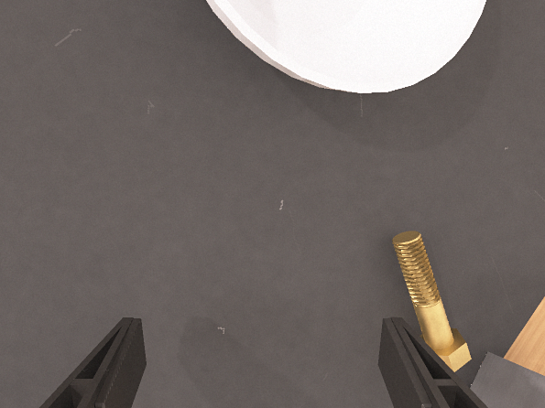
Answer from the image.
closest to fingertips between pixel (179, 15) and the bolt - The bolt.
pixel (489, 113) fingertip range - 160 mm.
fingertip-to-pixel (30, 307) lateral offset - 71 mm left.
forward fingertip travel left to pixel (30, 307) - 6 mm.
